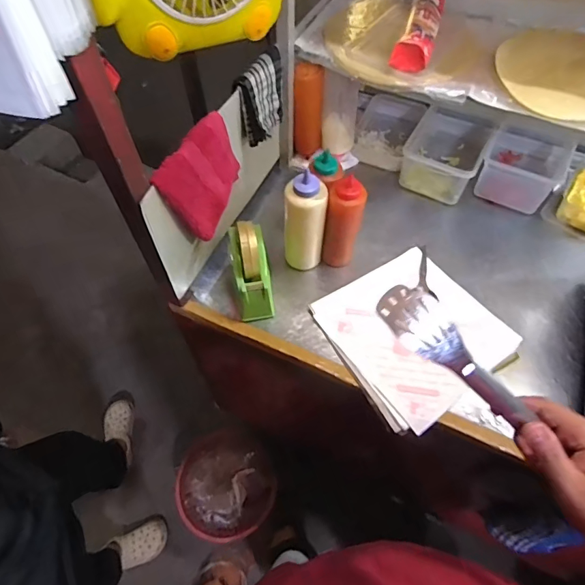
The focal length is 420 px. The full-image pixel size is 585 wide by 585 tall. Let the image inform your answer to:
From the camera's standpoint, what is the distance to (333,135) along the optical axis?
0.892 meters

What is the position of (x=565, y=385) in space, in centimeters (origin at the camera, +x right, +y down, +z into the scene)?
(43.2, 14.6, 66.5)

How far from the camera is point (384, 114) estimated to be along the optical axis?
3.272ft

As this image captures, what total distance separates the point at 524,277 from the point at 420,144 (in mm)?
375

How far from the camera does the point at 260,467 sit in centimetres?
137.5

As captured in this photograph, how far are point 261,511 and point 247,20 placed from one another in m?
1.310

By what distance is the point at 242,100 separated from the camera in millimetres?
651

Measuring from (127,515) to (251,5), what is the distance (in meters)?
1.592

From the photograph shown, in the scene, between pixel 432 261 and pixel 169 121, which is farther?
pixel 169 121

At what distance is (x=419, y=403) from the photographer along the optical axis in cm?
65.1

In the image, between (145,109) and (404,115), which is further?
(145,109)

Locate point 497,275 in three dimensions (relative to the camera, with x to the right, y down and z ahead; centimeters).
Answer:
(38.1, -3.2, 77.5)

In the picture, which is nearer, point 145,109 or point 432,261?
point 432,261

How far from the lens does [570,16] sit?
0.748 m

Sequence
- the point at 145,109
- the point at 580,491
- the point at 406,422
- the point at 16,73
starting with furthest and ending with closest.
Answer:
the point at 145,109
the point at 406,422
the point at 580,491
the point at 16,73

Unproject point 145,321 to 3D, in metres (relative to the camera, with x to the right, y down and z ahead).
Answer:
(-0.617, 0.120, 1.748)

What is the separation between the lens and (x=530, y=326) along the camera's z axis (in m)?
0.708

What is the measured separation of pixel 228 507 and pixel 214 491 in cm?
6.5

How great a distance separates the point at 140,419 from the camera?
1.653 metres

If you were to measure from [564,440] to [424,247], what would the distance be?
18.43 inches

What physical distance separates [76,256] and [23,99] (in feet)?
6.199

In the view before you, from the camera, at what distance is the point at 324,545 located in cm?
141.0

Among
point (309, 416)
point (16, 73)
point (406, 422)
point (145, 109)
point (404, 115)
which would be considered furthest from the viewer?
point (309, 416)
